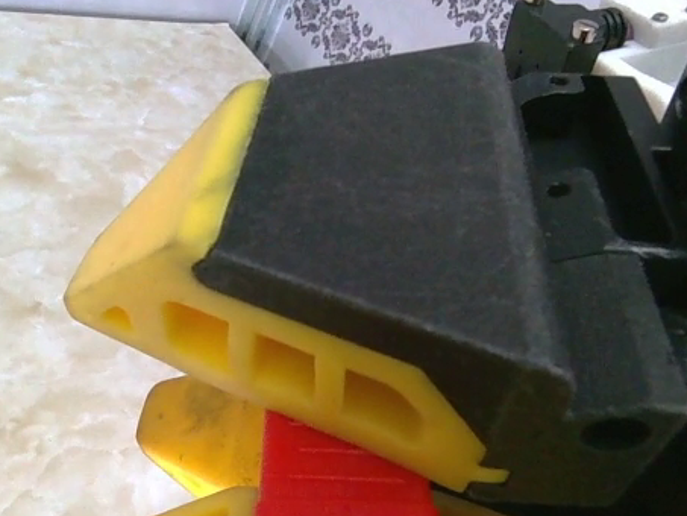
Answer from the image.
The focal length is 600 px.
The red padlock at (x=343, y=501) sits 6.5 cm from the camera.
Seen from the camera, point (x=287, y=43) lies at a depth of 79.0 cm.
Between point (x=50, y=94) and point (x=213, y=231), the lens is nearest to point (x=213, y=231).
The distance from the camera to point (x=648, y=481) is 6.6 cm.
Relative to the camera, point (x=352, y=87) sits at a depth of 8.1 cm.
